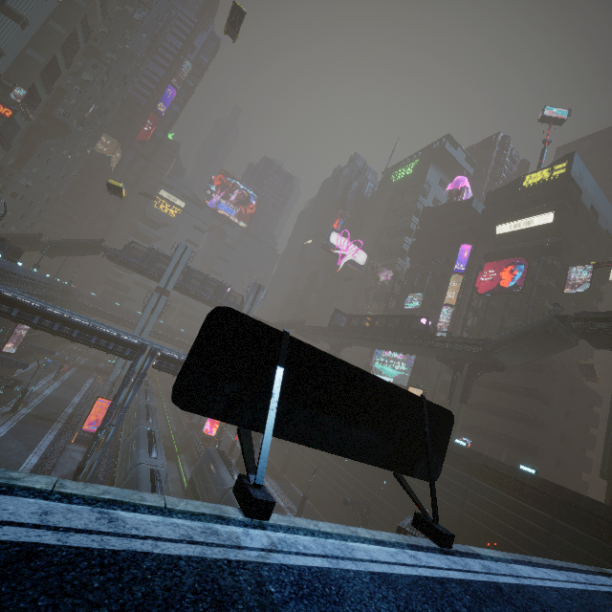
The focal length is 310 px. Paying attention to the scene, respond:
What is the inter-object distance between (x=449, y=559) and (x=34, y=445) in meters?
35.7

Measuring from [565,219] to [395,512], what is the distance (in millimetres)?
42635

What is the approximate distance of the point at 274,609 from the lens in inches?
117

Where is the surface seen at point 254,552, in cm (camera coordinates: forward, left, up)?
(373, 62, -300)

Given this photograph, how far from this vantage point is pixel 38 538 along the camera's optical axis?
8.83 feet

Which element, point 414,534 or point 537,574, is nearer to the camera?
point 537,574

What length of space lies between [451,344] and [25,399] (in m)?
48.7

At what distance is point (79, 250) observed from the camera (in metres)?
45.1

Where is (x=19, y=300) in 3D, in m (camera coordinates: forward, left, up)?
(22.81, 21.35, 0.39)

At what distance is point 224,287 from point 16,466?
35.4 m

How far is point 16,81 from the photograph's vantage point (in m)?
44.7

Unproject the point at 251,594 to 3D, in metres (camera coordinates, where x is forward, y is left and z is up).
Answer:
(3.04, 0.55, -2.86)

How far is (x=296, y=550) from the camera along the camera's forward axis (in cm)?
413

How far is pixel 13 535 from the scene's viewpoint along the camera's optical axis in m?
2.63

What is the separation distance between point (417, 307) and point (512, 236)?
17243 mm

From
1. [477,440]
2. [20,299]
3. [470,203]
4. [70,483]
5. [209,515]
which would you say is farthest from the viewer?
[470,203]

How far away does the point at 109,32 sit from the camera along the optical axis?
2525 inches

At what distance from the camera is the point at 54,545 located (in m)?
2.69

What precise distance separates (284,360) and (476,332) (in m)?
45.8

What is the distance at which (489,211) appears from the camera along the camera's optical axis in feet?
167

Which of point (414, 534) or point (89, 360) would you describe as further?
point (89, 360)

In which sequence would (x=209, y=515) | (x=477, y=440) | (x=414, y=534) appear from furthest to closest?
(x=477, y=440) → (x=414, y=534) → (x=209, y=515)

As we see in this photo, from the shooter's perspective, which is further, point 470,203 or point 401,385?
point 470,203
